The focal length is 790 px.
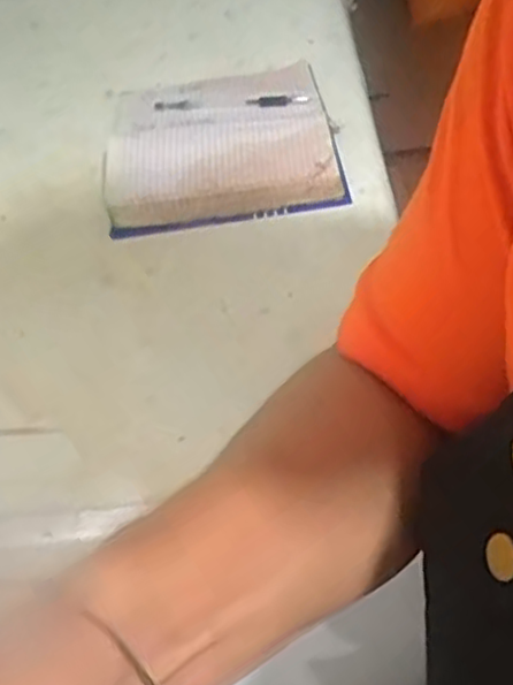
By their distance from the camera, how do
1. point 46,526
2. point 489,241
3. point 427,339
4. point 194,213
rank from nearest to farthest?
point 489,241 → point 427,339 → point 46,526 → point 194,213

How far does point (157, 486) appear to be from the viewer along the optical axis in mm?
505

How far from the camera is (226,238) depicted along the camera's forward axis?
688 millimetres

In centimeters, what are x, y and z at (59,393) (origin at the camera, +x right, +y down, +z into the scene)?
(-14.1, 3.7, 57.6)

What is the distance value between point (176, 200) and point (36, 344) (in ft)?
0.599

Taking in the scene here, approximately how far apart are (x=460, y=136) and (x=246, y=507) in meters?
0.154

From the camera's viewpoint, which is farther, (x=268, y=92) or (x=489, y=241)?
(x=268, y=92)

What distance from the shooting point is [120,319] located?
63.6 centimetres

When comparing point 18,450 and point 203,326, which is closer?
point 18,450

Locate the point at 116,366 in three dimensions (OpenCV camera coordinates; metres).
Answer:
(-0.103, 0.018, 0.596)

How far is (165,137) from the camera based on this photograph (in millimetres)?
777

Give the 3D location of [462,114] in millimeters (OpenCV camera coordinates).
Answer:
(74, -82, 283)

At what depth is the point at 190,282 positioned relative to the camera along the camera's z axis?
66.0 cm

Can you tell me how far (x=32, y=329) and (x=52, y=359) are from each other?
0.131 ft

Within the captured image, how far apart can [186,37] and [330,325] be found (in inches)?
24.68

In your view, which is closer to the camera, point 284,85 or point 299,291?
point 299,291

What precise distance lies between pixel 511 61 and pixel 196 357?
374 mm

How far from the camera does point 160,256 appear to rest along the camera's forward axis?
0.683 metres

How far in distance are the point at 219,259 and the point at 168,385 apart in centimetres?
14.6

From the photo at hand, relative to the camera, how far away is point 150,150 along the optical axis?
0.759 meters

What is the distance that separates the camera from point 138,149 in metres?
0.764

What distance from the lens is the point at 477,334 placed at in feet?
0.969

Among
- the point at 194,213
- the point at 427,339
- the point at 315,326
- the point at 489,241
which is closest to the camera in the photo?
the point at 489,241
